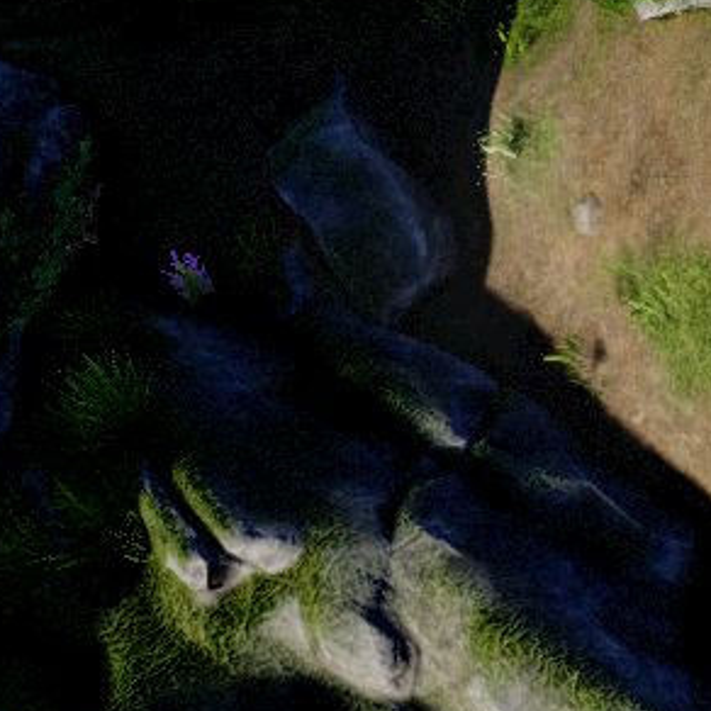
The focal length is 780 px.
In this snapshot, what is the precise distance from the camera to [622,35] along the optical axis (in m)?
6.26

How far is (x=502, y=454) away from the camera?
6.44 meters

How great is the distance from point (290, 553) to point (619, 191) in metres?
3.91

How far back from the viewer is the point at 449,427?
6627 mm

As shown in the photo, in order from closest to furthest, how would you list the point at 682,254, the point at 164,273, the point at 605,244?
the point at 682,254 < the point at 605,244 < the point at 164,273

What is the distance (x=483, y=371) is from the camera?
24.8ft

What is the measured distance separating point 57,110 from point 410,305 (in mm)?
5139

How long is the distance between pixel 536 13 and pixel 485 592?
566 cm

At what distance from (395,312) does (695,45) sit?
3.69 m

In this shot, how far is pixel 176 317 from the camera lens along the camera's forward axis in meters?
8.08

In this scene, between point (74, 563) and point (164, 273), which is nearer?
point (74, 563)

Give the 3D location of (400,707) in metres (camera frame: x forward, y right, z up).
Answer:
(5.72, 0.29, -2.48)

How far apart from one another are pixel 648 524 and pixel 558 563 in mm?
821

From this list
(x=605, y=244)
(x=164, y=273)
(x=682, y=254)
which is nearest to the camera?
(x=682, y=254)

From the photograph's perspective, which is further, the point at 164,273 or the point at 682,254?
the point at 164,273

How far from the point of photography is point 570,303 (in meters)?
7.33

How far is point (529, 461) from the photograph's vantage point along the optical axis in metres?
6.43

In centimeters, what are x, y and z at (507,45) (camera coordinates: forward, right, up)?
(784, 150, 315)

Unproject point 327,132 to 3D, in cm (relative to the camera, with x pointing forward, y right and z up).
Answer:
(852, -34, 249)

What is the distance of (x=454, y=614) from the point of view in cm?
555

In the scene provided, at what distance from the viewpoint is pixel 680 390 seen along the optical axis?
6354mm

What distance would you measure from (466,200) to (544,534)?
3.89 metres
